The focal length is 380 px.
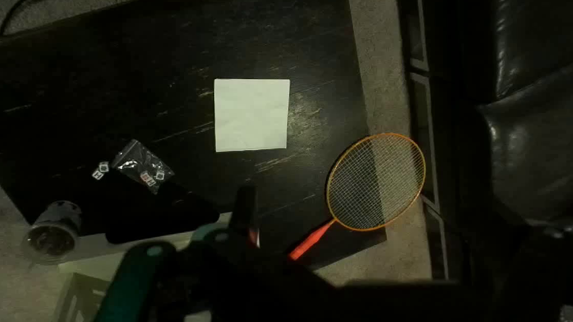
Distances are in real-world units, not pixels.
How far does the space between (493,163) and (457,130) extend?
0.157 meters

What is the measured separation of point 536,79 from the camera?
3.444ft

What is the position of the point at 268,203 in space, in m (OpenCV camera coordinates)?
(-0.046, 0.110, 0.972)

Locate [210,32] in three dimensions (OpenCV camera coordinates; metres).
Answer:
(-0.154, -0.260, 0.760)

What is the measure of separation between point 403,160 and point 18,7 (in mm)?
1167

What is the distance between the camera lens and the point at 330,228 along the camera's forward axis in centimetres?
107.5

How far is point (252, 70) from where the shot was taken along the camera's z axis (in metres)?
0.815

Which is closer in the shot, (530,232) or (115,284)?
(115,284)

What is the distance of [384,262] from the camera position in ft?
6.115

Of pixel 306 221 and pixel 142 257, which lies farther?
pixel 306 221

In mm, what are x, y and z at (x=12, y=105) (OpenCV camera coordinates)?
(-522, -106, 722)

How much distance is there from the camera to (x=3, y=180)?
0.776 m

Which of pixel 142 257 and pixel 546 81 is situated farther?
pixel 546 81

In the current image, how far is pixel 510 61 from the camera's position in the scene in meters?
0.994

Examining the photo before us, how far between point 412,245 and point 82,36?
65.72 inches

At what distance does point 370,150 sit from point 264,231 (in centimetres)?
35.5

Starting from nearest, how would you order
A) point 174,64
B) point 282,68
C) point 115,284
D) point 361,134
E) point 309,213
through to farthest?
point 115,284, point 174,64, point 282,68, point 361,134, point 309,213

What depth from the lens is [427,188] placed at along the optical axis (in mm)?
1582

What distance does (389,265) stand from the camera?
1883 millimetres

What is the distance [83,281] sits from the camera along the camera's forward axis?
0.823 metres

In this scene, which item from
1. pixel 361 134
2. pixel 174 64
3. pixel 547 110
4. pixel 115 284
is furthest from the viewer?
pixel 547 110

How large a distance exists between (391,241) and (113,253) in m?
1.347

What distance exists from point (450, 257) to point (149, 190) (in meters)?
1.497
